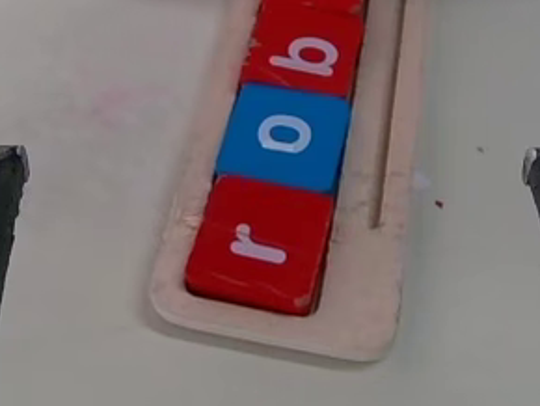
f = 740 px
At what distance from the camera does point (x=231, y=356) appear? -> 17.1 cm.
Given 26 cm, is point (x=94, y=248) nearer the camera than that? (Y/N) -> Y.
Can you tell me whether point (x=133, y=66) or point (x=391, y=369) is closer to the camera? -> Point (x=391, y=369).
